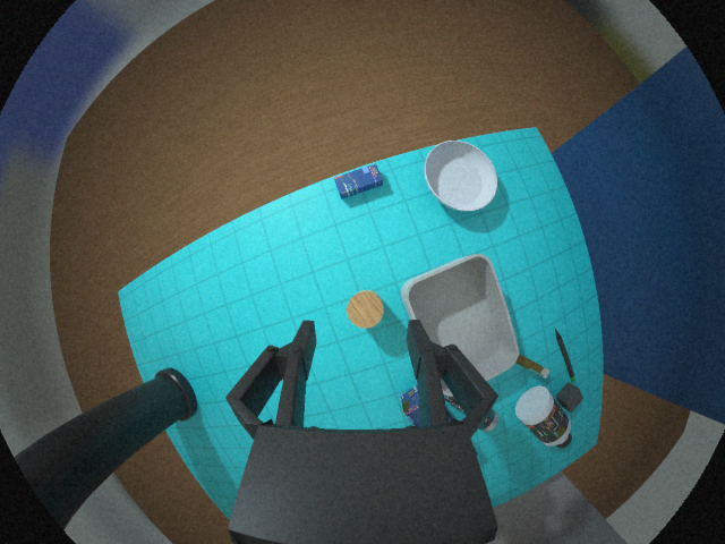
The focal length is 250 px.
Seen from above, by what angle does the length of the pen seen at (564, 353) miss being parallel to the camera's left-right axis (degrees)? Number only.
56
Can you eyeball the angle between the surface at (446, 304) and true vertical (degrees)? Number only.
90
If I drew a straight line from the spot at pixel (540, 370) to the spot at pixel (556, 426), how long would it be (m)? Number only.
0.087
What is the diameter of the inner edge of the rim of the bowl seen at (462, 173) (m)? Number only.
0.087
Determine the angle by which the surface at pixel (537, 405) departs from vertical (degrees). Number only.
1
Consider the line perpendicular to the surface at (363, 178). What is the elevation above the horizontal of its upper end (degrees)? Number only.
90
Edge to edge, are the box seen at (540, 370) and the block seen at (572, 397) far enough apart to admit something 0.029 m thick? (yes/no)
yes
